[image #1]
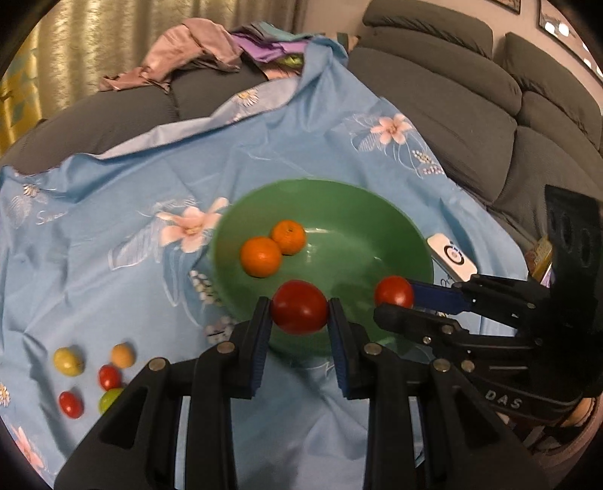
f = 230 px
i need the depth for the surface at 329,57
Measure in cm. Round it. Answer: around 52 centimetres
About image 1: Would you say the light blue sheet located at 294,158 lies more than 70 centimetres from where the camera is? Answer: no
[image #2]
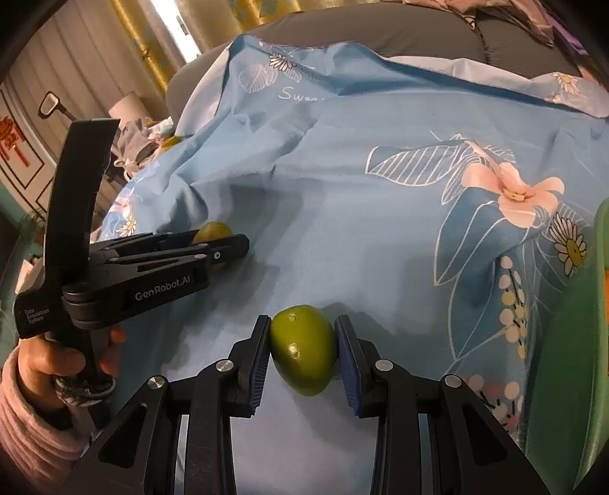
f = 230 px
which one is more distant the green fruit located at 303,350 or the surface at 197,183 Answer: the surface at 197,183
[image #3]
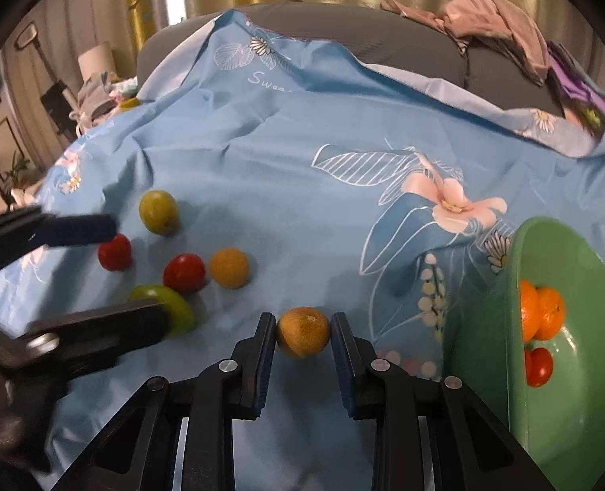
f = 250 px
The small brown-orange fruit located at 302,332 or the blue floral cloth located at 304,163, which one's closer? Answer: the small brown-orange fruit
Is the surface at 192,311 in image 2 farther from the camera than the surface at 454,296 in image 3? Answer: yes
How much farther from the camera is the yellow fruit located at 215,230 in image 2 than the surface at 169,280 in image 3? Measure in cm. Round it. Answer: 4 centimetres
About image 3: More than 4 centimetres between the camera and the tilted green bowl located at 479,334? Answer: yes
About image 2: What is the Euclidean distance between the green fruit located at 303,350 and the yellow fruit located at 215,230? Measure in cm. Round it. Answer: around 13 centimetres
